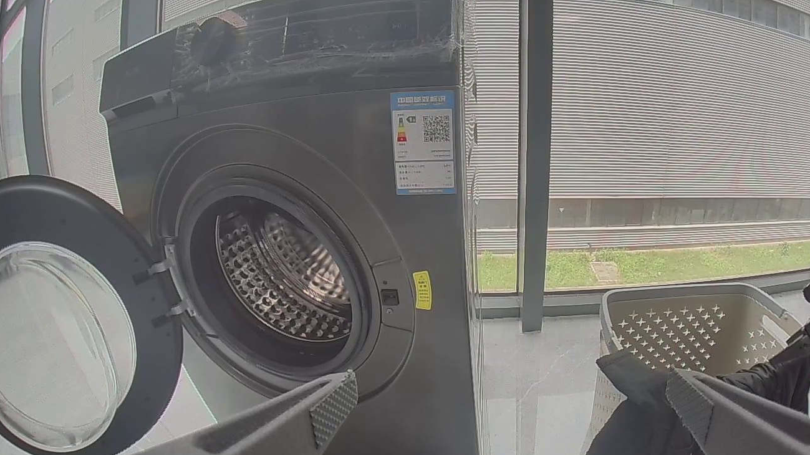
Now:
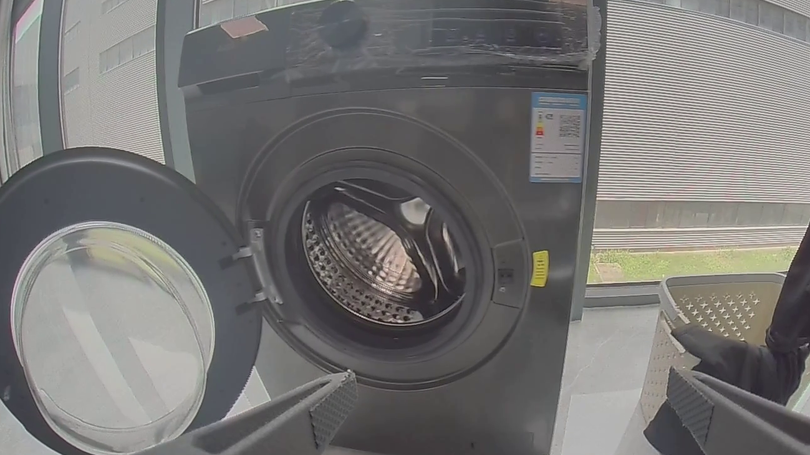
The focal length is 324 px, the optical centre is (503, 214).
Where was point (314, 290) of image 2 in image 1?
[230, 303]
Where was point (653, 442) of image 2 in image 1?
out of view
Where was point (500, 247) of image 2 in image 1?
[379, 266]
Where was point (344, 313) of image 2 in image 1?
[259, 326]
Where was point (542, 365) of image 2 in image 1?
[449, 391]
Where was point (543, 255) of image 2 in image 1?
[423, 276]
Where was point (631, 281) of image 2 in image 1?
[598, 287]
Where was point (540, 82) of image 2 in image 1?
[400, 81]
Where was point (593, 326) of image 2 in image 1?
[553, 337]
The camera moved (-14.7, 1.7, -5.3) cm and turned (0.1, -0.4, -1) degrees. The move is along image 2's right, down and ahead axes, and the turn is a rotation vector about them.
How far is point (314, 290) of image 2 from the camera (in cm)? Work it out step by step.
In image 1: (230, 303)
Lens distortion: too large to triangulate
Depth ~ 50.8 cm
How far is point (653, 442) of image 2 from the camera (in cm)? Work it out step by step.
In image 1: out of view, so can't triangulate
Depth ~ 52.8 cm
